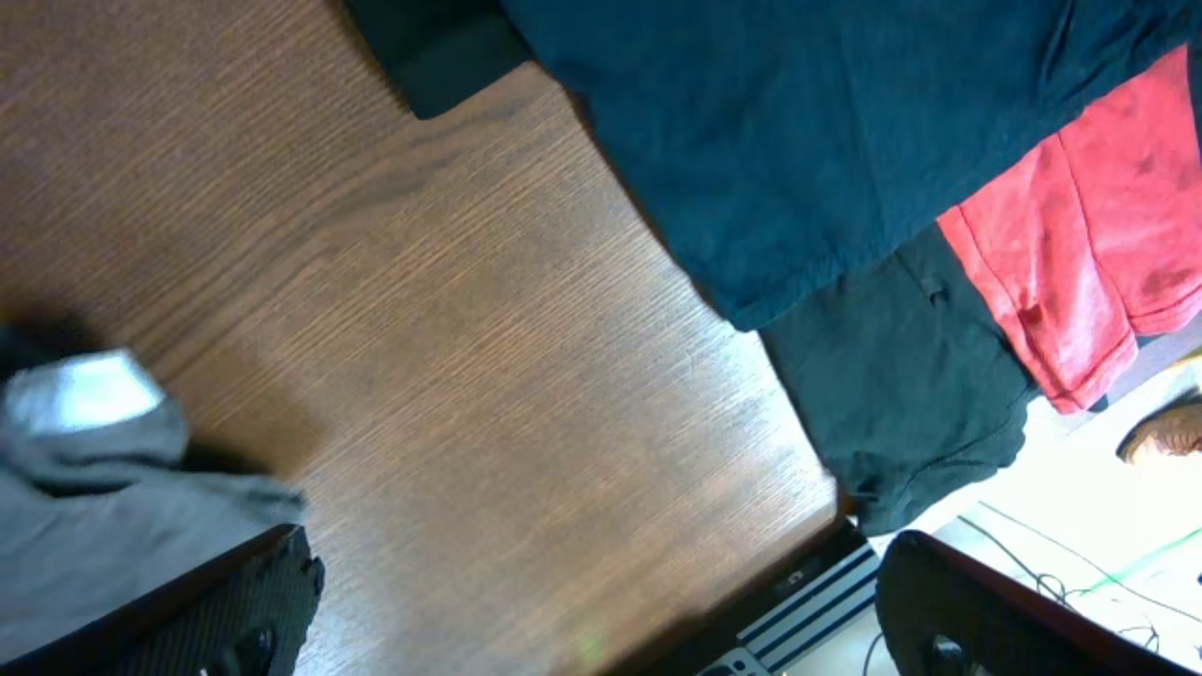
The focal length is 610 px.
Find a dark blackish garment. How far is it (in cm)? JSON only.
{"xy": [911, 391], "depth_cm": 34.2}
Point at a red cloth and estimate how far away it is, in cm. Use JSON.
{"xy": [1075, 235], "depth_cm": 31.5}
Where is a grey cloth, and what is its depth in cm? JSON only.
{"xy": [115, 522], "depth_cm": 25.5}
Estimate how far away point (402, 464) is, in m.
0.302
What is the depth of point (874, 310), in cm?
31.8
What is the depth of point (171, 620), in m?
0.064
